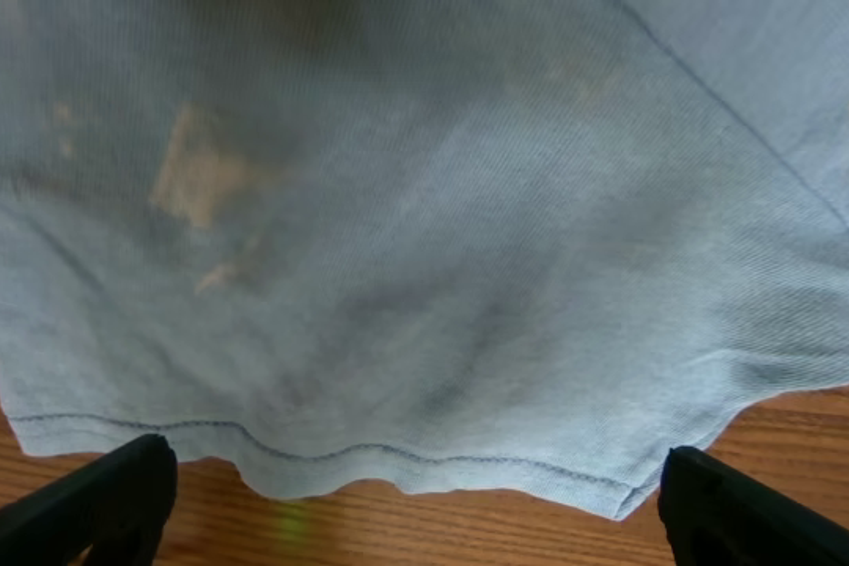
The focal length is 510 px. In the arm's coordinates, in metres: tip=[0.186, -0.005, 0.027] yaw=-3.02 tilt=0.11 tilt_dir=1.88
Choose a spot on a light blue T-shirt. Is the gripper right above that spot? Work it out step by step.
Light blue T-shirt: pixel (431, 246)
Where the gripper would land: (413, 328)
Offset right in the picture ≈ 0.004 m
Offset up in the picture ≈ 0.025 m
Picture right, in the arm's axes = (cos(yaw), sin(yaw)) = (cos(-3.02), sin(-3.02)) = (-0.993, -0.121)
Picture up, in the arm's axes = (-sin(yaw), cos(yaw)) = (0.121, -0.993)
Move = offset right × picture right + offset up × picture up = 0.004 × (-0.993, -0.121) + 0.025 × (0.121, -0.993) = (-0.001, -0.025) m
Target = tip + move = (0.186, -0.005) + (-0.001, -0.025) = (0.185, -0.030) m
Length of the move = √((-0.001)² + (-0.025)²) = 0.025 m
Lined up (within 0.02 m)? 0.025 ≥ 0.02, so no
